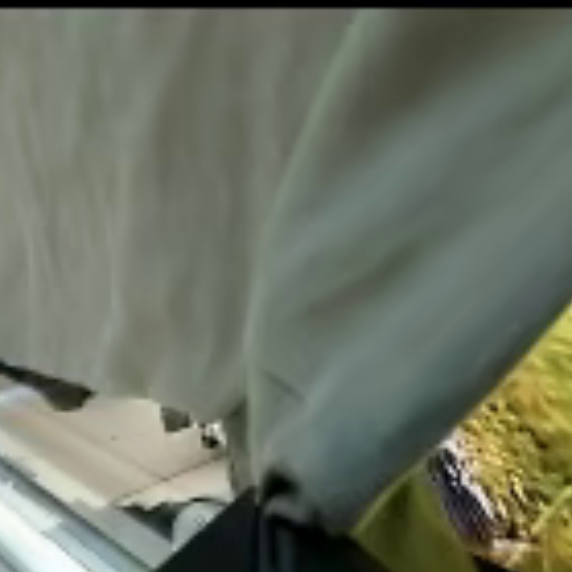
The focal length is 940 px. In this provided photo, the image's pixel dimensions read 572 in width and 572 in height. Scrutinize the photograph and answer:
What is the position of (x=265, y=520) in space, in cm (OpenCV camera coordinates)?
(-0.3, 3.6, 14.3)

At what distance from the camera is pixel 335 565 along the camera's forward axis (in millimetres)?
125

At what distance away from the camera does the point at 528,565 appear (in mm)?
297

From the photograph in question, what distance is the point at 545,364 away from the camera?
0.894ft

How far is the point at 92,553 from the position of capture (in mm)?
543

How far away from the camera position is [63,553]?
564mm

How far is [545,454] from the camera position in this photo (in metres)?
0.281

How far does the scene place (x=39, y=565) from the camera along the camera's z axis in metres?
0.601

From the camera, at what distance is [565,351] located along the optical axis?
26.6 centimetres

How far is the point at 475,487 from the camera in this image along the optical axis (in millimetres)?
308
